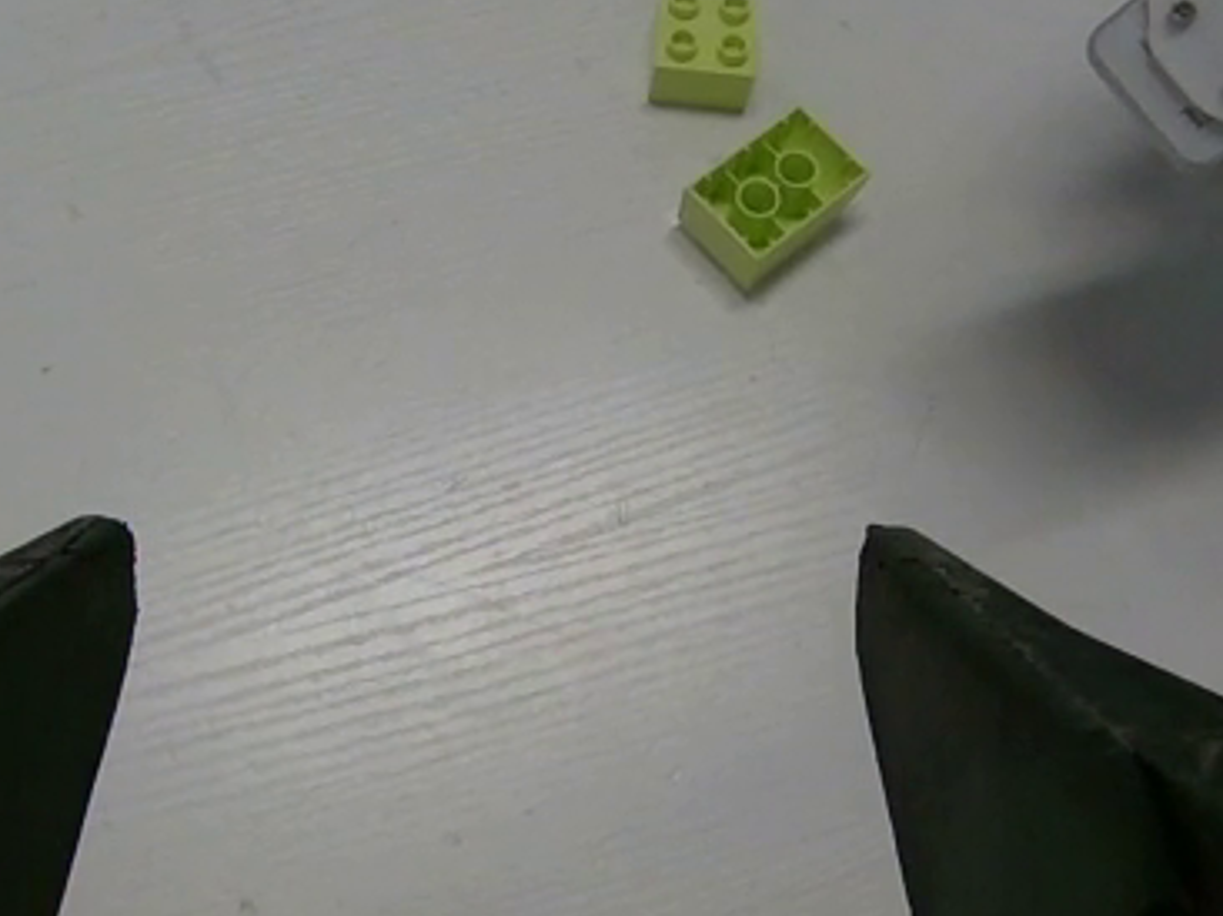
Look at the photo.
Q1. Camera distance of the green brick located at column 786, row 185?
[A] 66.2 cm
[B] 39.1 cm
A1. B

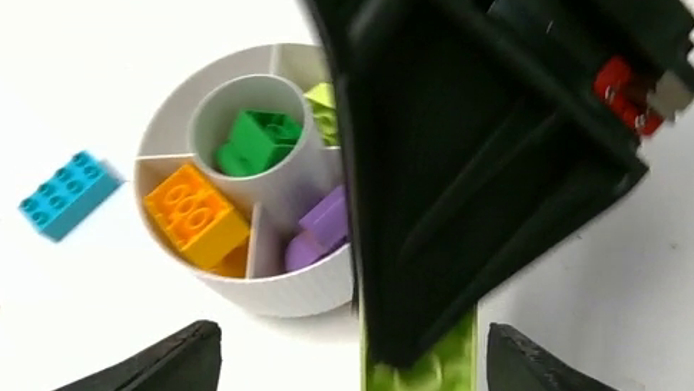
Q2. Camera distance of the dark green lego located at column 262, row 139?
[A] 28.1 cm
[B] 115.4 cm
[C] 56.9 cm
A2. A

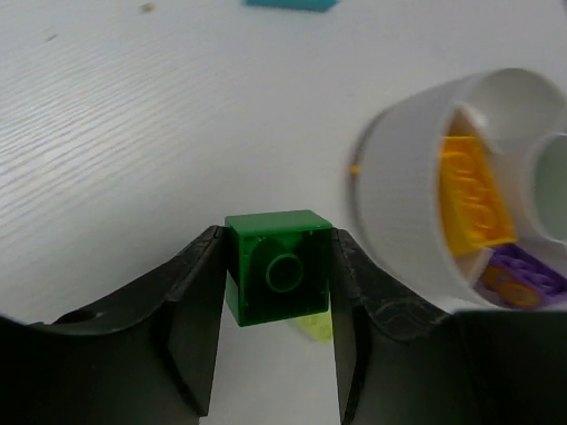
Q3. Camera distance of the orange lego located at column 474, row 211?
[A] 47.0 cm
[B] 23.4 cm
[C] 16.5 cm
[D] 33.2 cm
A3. B

